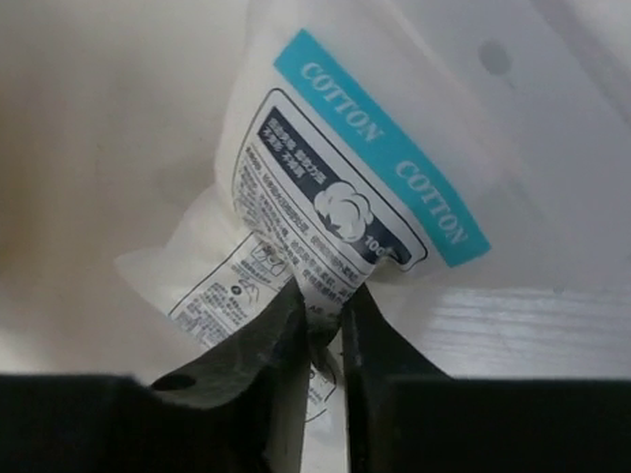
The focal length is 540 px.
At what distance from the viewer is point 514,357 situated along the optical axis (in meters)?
0.164

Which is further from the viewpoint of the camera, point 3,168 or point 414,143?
point 3,168

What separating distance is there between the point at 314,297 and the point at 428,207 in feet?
0.120

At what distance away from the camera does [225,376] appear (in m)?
0.079

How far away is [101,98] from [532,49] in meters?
0.169

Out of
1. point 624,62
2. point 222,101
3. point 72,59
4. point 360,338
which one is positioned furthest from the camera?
point 72,59

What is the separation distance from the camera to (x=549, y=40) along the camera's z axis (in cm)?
12.4

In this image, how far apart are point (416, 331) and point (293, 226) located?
2.87 inches

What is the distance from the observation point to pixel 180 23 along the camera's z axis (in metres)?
0.185

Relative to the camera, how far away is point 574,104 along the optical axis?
124 mm

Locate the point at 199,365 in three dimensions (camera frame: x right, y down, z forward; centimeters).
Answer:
(-1.8, 2.0, 8.6)

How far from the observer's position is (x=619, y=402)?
0.107 feet

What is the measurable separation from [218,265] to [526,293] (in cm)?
9.2

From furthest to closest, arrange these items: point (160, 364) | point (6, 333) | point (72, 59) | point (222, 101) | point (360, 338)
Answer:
point (6, 333) > point (160, 364) > point (72, 59) > point (222, 101) > point (360, 338)

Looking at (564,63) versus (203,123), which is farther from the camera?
(203,123)

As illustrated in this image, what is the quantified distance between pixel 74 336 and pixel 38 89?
0.438 feet

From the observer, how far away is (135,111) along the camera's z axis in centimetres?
21.2

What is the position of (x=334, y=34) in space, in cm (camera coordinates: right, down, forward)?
(0.4, -4.4, 11.5)

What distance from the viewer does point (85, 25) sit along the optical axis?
210 millimetres

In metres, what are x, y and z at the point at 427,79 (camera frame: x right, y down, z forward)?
(0.024, -0.034, 0.114)

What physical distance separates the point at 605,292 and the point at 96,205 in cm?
20.9

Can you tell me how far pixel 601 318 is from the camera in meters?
0.145
